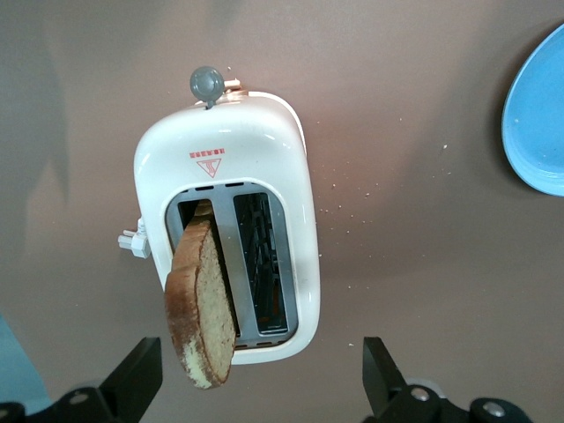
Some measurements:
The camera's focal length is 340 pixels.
How far must the end effector travel sideways and vertically to aim directly at the blue plate at 533,112? Round it.
0.29 metres to the right; 0.16 metres up

You're trying to reach the bread slice. Move left or right?
left

what is distance of the bread slice to the camera
Round it.
about 0.21 metres

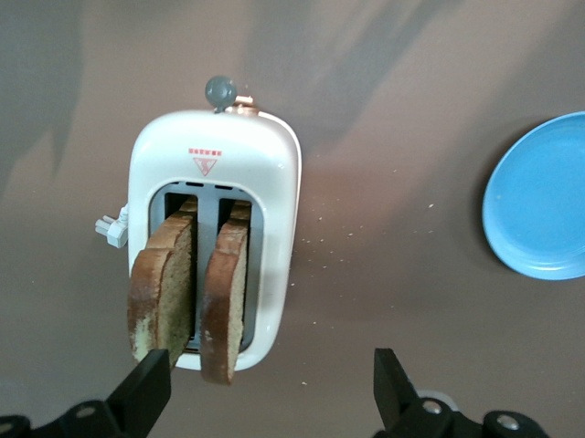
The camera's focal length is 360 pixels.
How far must the end effector travel sideways and vertically to aim directly at the slice at 224,289? Round it.
0.03 metres to the left; 0.02 metres up

You're trying to reach the blue plate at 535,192. Move left or right?
right

what is distance of the slice at 224,289 to the camera
Round it.
about 0.22 metres

